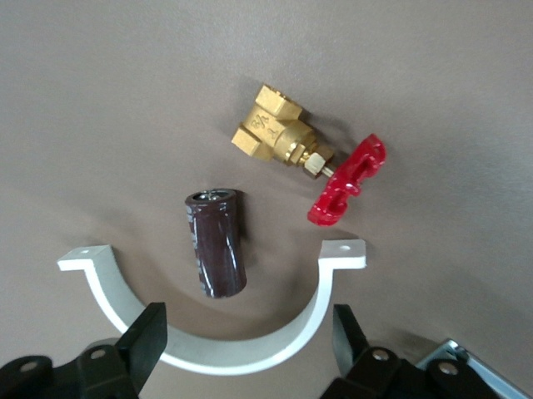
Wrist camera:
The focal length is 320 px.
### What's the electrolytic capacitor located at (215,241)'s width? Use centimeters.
2.7 centimeters

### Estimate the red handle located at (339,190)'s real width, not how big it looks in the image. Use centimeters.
1.5 centimeters

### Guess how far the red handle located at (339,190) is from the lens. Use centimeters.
14.3 centimeters

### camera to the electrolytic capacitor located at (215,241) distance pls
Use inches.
7.3 inches

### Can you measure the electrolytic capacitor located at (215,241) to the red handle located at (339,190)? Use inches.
3.1 inches

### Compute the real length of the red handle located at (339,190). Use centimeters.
5.0 centimeters

